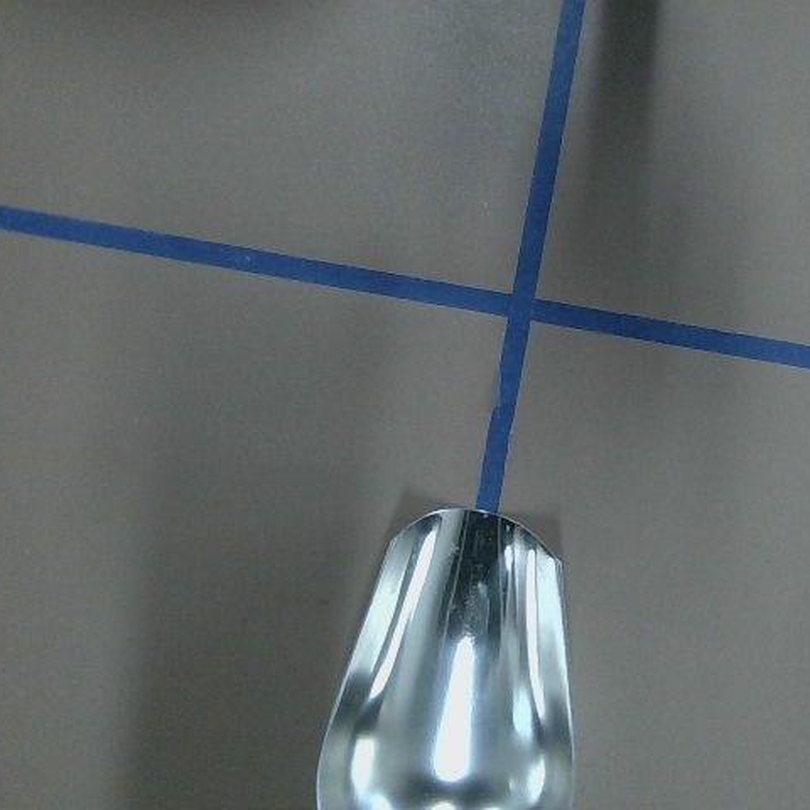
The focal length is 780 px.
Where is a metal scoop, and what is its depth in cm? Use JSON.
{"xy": [451, 718], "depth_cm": 30.7}
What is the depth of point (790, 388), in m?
0.343
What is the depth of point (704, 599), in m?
0.339
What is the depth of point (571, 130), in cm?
34.0
